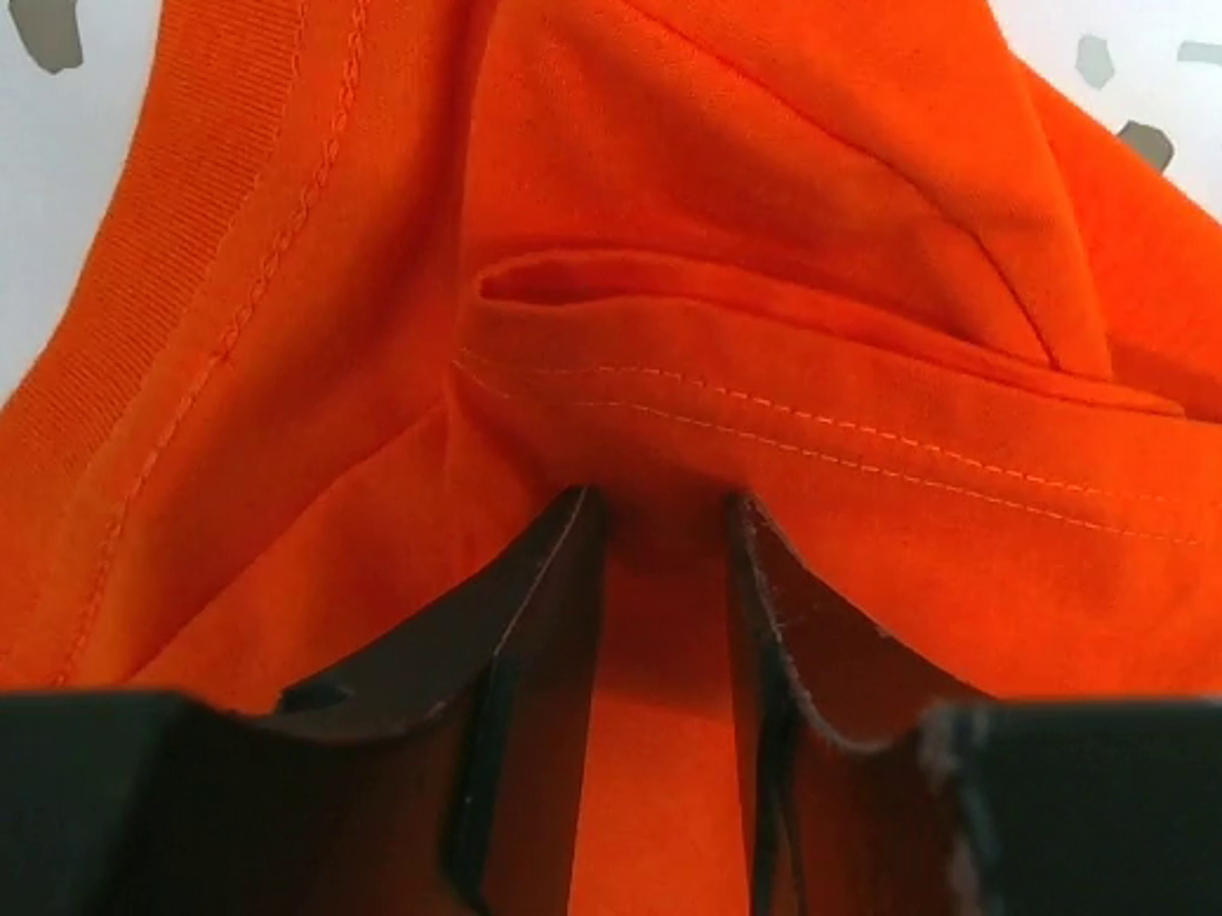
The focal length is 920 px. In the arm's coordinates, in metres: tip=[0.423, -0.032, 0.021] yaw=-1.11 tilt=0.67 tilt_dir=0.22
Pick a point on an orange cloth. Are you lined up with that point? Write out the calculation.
Orange cloth: pixel (594, 133)
Spot straight below the gripper: (661, 510)
Gap right in the picture ≈ -0.011 m
Gap up in the picture ≈ 0.058 m
Picture right, in the arm's axes = (cos(yaw), sin(yaw)) = (cos(-1.11), sin(-1.11)) = (0.445, -0.896)
Picture up, in the arm's axes = (-sin(yaw), cos(yaw)) = (0.896, 0.445)
Move = gap right * picture right + gap up * picture up = -0.011 * (0.445, -0.896) + 0.058 * (0.896, 0.445) = (0.047, 0.036) m
New position = tip + move = (0.423, -0.032) + (0.047, 0.036) = (0.470, 0.004) m
Length of the move = sqrt(0.047^2 + 0.036^2) = 0.059 m
Lined up (within 0.02 m)? 0.059 >= 0.02, so no
